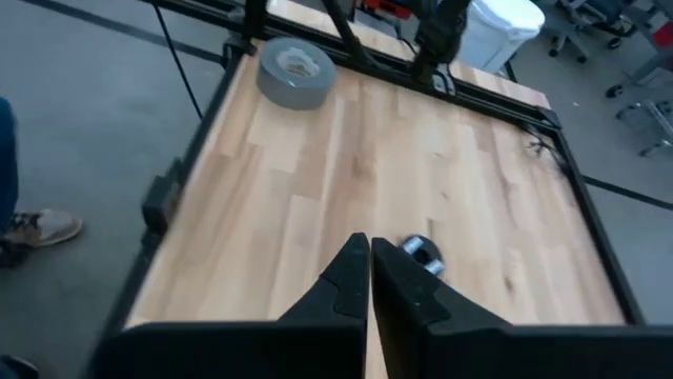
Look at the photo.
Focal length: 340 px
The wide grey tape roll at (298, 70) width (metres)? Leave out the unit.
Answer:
0.127
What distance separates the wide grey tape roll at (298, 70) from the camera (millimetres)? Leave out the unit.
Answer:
601
